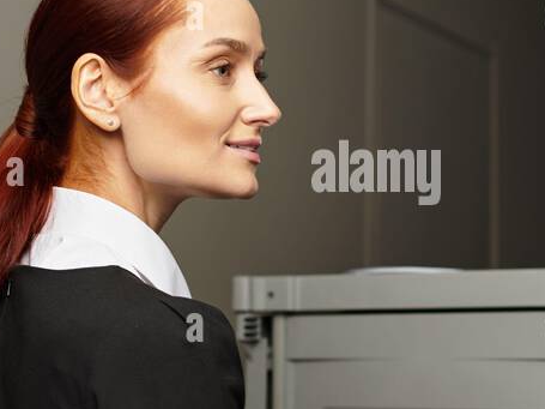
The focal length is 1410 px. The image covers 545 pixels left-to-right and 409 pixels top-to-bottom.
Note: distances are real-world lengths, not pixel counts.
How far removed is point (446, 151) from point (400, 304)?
1.21m

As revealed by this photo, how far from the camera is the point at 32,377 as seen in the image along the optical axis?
3.62ft

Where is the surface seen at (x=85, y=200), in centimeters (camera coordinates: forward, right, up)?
(123, -16, 0)

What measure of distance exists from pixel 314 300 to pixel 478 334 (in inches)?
11.1

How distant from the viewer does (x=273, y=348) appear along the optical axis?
7.43 ft

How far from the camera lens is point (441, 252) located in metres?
3.26

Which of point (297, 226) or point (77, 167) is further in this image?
point (297, 226)

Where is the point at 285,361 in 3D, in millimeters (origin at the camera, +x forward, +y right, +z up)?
(2247, 21, -250)

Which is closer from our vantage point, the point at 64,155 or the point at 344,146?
the point at 64,155

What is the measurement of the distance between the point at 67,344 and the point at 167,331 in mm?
76

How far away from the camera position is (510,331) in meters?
2.03

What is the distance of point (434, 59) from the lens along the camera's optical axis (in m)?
3.26

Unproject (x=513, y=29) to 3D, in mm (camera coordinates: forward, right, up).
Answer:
(3673, 631, 459)

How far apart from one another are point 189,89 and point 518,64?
2585 millimetres

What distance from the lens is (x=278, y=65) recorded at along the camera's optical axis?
8.67 ft

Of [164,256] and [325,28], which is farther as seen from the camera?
[325,28]

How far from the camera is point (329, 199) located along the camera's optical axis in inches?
112

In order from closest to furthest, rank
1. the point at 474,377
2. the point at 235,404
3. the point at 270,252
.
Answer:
the point at 235,404 < the point at 474,377 < the point at 270,252

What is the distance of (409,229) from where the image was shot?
124 inches

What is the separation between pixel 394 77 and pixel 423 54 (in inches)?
6.8

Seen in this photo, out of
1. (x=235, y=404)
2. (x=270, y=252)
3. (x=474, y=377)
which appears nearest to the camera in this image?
(x=235, y=404)

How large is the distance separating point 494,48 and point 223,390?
8.46 feet

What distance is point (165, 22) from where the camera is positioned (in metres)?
1.22
